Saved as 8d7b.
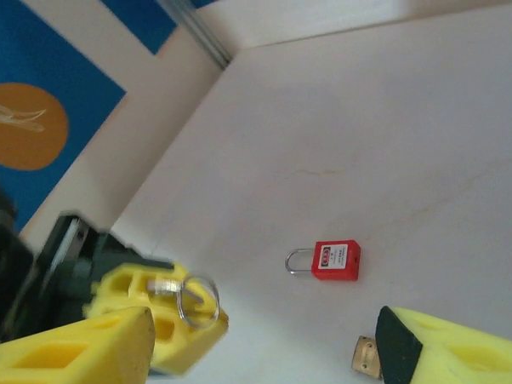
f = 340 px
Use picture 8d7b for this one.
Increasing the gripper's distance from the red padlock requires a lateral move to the left.
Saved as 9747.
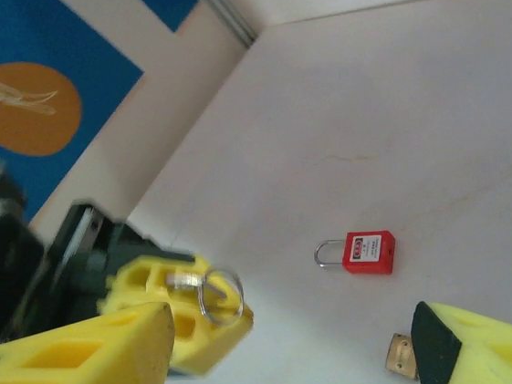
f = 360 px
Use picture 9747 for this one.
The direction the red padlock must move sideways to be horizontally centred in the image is left.
